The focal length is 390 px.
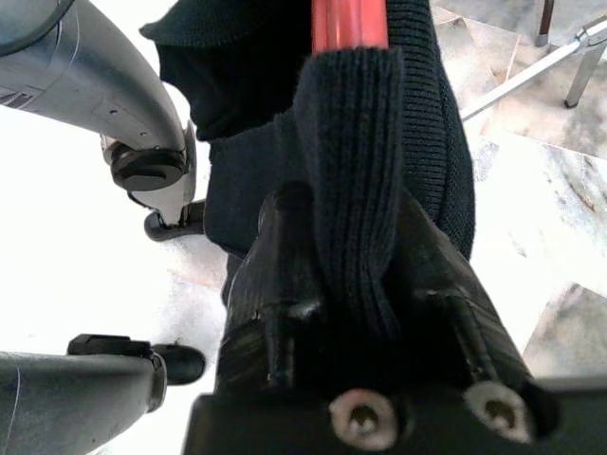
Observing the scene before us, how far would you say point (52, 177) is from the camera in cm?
76.0

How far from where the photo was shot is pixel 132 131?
0.361 meters

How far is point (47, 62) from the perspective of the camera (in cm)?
24.9

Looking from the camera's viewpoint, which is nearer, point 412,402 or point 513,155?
point 412,402

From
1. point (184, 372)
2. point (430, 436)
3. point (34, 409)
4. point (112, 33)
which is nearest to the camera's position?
point (430, 436)

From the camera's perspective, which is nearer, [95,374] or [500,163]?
[95,374]

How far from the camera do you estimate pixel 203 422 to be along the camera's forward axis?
5.9 centimetres

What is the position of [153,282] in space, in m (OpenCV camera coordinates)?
(-0.285, 0.114, 0.724)

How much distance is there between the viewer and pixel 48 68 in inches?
9.98

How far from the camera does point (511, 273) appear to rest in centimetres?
83.4

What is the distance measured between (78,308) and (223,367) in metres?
0.754

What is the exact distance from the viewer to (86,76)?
0.278m

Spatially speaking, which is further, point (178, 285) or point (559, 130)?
point (559, 130)

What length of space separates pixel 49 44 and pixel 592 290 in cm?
104.4

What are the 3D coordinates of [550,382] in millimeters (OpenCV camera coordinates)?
(40, 26, 61)

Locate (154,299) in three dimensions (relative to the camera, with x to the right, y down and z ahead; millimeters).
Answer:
(-280, 143, 717)

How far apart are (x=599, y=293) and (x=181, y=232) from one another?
0.915 m

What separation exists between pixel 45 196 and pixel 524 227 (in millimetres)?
1022

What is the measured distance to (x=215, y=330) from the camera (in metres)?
0.716

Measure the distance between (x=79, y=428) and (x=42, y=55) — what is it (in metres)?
0.261

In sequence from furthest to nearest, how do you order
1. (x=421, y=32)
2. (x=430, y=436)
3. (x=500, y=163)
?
1. (x=500, y=163)
2. (x=421, y=32)
3. (x=430, y=436)

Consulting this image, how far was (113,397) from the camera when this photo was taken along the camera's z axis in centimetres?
32.0

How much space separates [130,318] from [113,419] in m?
0.414
